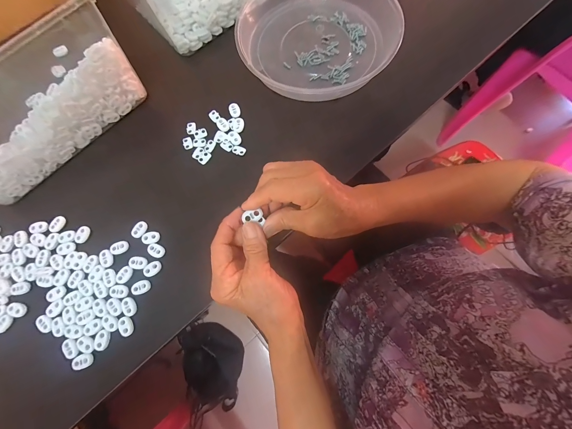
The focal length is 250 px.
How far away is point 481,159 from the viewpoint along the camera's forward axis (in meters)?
0.647

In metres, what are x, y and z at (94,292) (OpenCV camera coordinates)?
(-0.235, 0.095, 0.303)

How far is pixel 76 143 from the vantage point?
34.7cm

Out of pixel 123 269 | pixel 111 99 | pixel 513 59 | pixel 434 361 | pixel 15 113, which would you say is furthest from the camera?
pixel 513 59

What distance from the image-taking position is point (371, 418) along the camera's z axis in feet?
0.765

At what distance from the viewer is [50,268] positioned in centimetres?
31.2

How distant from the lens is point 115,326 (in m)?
0.290

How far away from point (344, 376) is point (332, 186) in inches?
10.19

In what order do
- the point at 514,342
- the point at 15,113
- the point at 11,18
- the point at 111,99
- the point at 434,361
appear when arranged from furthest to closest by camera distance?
the point at 11,18 > the point at 15,113 > the point at 111,99 > the point at 434,361 > the point at 514,342

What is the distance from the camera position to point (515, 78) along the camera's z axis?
839 mm

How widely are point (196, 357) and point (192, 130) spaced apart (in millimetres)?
858

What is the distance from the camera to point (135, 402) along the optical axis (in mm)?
945

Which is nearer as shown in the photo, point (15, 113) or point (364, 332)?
point (364, 332)

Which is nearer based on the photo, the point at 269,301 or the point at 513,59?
the point at 269,301

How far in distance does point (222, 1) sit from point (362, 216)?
389 mm

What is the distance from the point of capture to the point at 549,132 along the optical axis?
128.7 centimetres

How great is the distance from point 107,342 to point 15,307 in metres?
0.132

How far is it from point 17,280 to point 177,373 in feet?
3.278

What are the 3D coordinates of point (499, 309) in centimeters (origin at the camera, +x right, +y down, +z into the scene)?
(17.9, 8.0, 20.7)

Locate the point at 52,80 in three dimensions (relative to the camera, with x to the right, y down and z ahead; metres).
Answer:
(-0.391, -0.224, 0.412)

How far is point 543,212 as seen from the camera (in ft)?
0.720

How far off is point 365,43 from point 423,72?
0.984 feet
